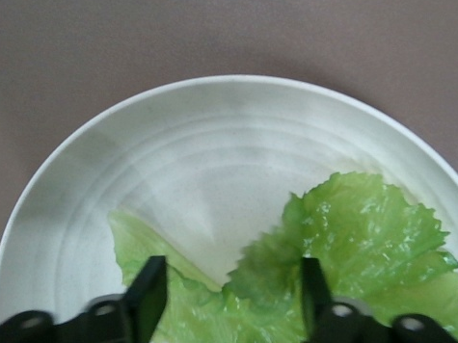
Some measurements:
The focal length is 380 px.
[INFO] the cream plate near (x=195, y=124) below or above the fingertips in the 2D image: Above.
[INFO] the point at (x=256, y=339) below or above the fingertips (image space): Below.
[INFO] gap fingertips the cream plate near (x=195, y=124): 2.9 inches.
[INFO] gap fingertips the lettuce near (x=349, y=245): 2.2 inches.
